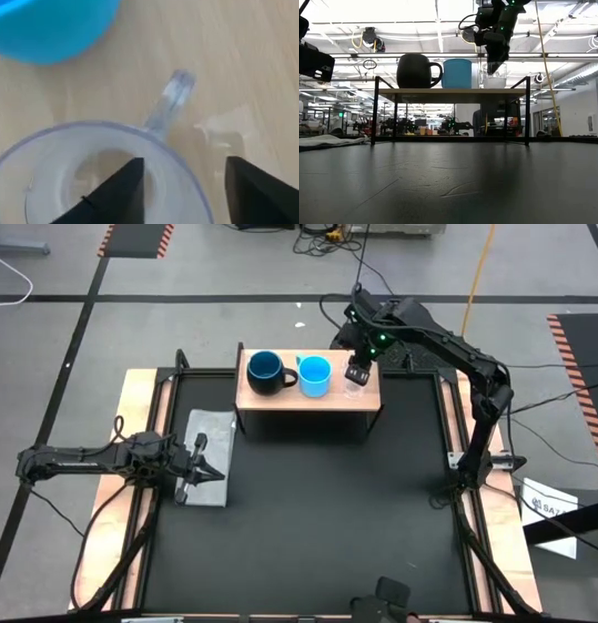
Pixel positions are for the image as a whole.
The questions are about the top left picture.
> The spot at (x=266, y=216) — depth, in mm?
74 millimeters
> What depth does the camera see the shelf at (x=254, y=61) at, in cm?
18.1 centimeters
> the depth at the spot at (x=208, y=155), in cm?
18.2 centimeters
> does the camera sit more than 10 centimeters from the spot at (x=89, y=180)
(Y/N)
Y
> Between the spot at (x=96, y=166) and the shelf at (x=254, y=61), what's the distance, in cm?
10.4 centimeters
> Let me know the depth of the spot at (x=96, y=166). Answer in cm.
18.0 centimeters
